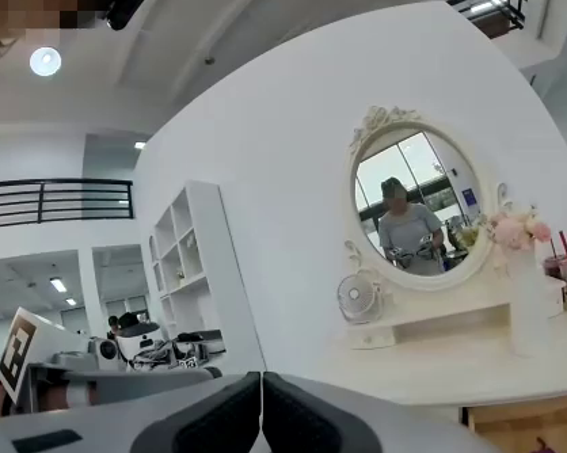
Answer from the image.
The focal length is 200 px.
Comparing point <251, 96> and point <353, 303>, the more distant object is point <251, 96>.
